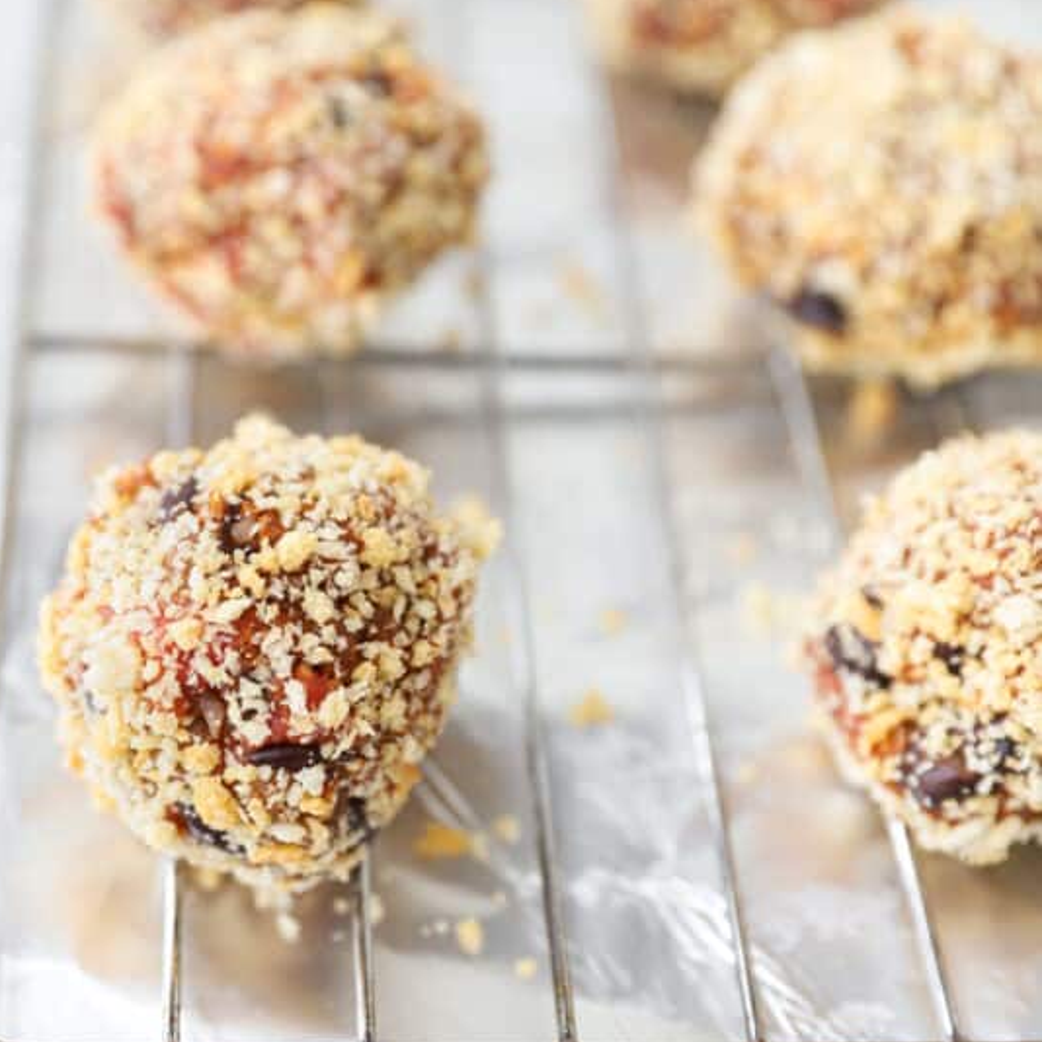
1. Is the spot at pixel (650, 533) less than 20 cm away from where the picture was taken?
no
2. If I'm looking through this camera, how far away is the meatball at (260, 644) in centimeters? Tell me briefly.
33.5 cm, roughly.
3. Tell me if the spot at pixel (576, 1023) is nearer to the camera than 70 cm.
yes
